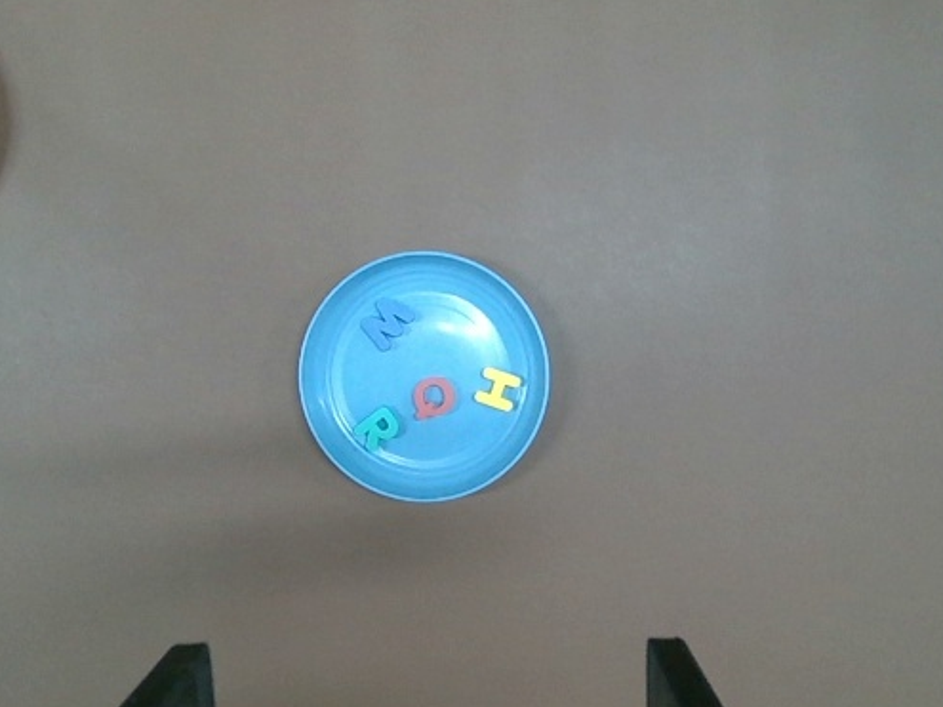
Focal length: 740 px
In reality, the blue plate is 7.7 inches wide.
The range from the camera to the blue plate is 23.6 inches.
